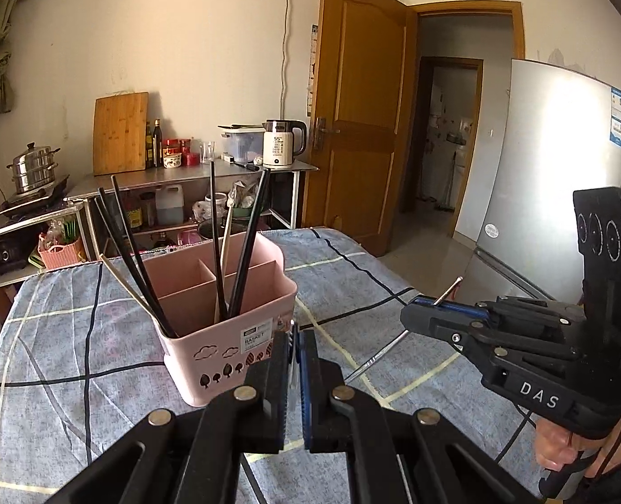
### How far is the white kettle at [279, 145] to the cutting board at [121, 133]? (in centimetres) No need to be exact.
84 cm

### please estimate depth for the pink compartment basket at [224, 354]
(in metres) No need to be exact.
0.24 m

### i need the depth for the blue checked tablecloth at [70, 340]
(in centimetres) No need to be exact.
27 cm

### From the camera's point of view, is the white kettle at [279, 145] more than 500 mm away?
Yes

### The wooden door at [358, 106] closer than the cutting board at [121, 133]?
No

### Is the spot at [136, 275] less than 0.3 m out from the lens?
Yes

